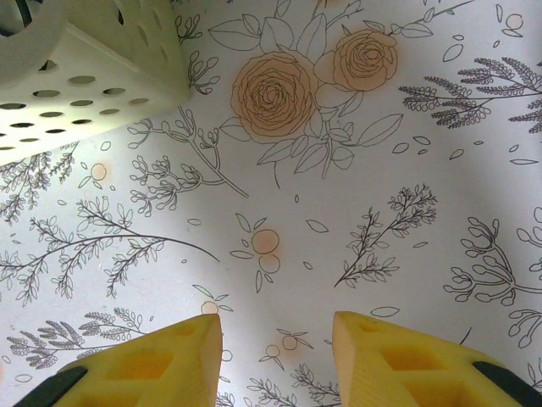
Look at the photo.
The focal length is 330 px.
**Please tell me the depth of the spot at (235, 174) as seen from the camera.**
151mm

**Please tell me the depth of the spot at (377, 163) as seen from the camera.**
137mm

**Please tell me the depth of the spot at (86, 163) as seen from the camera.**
169mm

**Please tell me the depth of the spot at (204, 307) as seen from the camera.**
156mm

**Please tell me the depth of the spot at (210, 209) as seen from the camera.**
154mm

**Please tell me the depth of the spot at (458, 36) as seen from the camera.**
130mm

